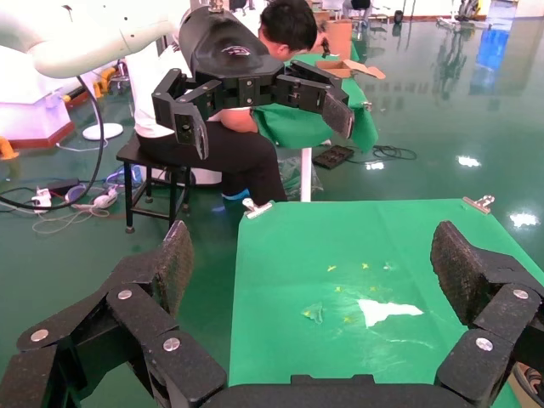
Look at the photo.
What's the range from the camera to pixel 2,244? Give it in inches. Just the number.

75.3

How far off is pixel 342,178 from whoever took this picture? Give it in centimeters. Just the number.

241.8

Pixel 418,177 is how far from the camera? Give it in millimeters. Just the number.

2386

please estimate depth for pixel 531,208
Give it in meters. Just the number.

2.033

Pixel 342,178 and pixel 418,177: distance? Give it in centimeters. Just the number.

50.0

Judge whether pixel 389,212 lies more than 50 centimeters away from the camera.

Yes

